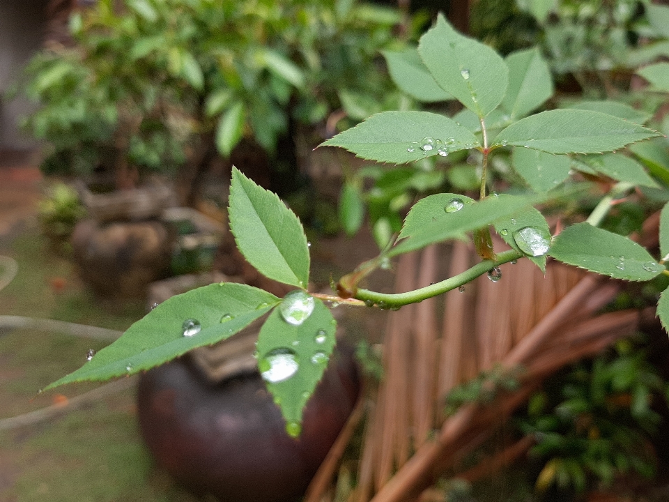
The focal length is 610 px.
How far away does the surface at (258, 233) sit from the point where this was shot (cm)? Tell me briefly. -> Looking through the camera, the surface at (258, 233) is about 16.0 cm away.
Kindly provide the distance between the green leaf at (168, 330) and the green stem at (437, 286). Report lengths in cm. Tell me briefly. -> Straight-line distance, the green leaf at (168, 330) to the green stem at (437, 286): 6.5 cm.
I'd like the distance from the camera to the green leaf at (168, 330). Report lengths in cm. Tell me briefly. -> The range from the camera to the green leaf at (168, 330) is 13.7 cm.
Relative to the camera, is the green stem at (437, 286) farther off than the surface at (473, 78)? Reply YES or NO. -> NO
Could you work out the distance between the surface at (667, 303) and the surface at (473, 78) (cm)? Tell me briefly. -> The distance from the surface at (667, 303) to the surface at (473, 78) is 8.5 cm.
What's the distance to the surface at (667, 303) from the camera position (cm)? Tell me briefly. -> From the lens, the surface at (667, 303) is about 15.3 cm away.
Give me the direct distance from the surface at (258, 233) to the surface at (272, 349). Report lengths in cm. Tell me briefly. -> As the crow flies, the surface at (258, 233) to the surface at (272, 349) is 3.6 cm.
